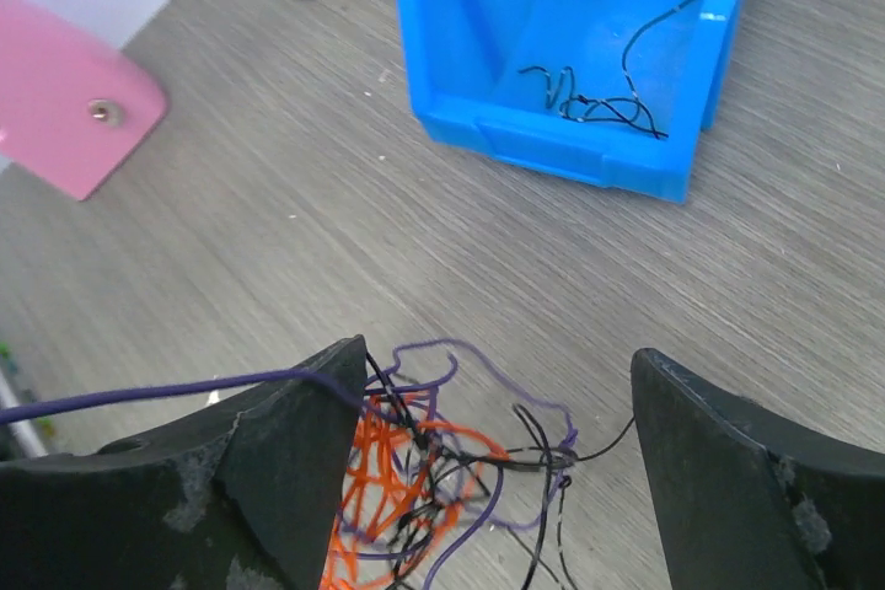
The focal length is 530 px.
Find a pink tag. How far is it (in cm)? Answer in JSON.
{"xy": [75, 105], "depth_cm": 37.7}
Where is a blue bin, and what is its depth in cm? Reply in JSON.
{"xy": [494, 49], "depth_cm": 32.8}
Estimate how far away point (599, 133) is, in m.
0.26
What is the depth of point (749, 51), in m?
0.31
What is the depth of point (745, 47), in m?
0.31
